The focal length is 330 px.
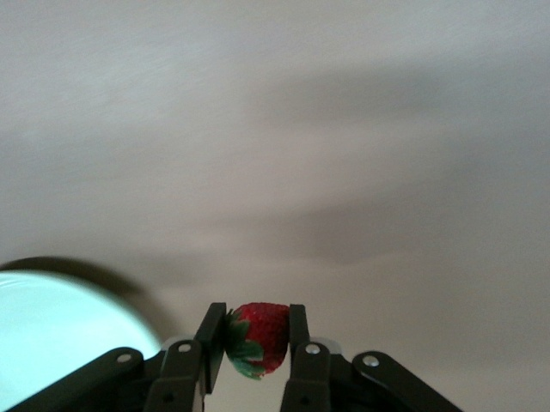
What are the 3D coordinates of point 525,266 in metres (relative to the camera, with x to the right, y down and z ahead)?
(0.192, 0.044, 0.256)

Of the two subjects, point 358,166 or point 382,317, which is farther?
point 382,317

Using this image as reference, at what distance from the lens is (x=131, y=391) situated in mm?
104

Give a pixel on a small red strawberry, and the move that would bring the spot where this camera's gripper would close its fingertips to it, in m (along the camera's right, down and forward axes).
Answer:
(257, 336), offset (0.002, -0.010, -0.026)

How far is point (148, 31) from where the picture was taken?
196mm

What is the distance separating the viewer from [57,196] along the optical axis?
0.759ft

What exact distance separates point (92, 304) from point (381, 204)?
9.14 inches

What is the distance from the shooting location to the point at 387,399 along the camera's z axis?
95mm

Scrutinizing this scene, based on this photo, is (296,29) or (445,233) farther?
(445,233)

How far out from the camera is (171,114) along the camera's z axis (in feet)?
0.698

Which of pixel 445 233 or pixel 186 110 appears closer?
pixel 186 110

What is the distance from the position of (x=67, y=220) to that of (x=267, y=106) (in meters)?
0.164

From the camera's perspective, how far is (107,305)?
0.787 feet

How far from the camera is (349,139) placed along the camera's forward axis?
0.721 feet

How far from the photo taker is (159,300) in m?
0.262

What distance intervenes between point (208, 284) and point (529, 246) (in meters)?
0.247

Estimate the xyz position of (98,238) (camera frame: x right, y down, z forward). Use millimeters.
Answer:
(-131, 21, 243)

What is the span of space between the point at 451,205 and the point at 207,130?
178 mm
